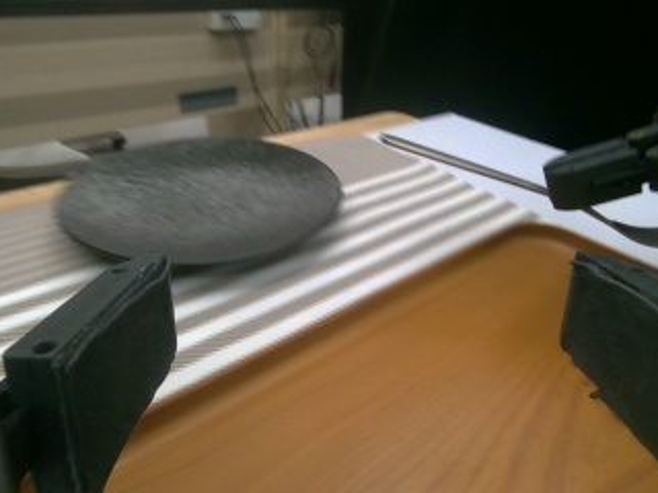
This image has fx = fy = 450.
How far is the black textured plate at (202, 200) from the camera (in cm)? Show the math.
True size ≈ 19.8 cm
Edges: (58, 201), (338, 201)
Size in the image = 338 − 58 = 280 px
Depth = focal length × true size ÷ size in the image = 450 × 19.8 ÷ 280 = 31.8 cm
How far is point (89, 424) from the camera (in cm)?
6.4
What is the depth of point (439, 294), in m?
0.274
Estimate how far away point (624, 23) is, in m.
1.017
